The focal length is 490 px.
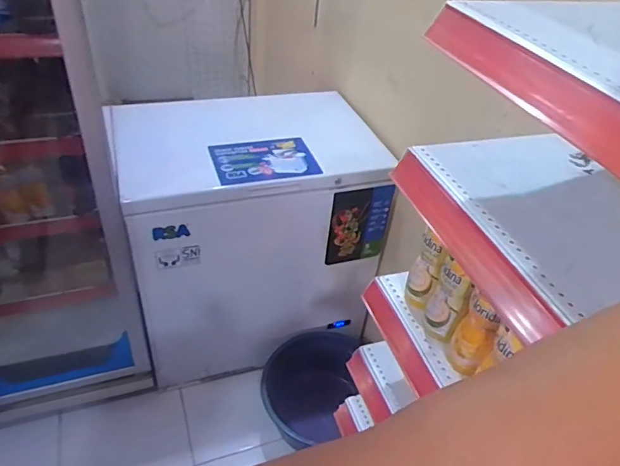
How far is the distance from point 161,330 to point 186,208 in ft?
1.707

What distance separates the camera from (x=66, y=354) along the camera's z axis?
1.606 meters

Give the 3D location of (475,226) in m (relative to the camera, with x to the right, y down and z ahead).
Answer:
(0.178, -0.007, 0.521)

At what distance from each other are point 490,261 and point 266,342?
140.6cm

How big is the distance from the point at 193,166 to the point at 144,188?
0.207 m

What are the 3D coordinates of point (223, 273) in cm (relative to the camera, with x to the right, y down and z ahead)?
(-28.0, 13.1, 156.0)

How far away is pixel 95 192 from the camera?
1267 millimetres

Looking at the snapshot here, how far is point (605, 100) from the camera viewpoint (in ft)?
1.175

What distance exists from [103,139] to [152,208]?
0.680ft

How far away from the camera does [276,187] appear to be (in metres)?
1.397

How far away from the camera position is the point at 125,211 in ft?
4.029

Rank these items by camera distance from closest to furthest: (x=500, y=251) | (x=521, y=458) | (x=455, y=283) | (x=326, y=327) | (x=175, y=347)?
1. (x=521, y=458)
2. (x=500, y=251)
3. (x=455, y=283)
4. (x=175, y=347)
5. (x=326, y=327)

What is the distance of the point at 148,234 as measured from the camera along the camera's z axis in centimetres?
132.5

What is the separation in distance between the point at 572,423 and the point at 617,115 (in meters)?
0.269

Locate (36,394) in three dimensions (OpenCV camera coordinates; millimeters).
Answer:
(-863, 510, 1531)

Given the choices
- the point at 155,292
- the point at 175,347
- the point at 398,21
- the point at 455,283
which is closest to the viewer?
the point at 455,283

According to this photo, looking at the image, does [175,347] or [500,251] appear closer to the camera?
[500,251]

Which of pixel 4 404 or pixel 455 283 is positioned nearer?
pixel 455 283

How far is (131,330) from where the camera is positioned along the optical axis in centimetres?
157.9

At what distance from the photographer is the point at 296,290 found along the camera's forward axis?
1727mm

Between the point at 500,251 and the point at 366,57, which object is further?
the point at 366,57

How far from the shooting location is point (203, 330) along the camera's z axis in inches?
66.27

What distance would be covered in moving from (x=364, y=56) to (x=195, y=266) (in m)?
0.872
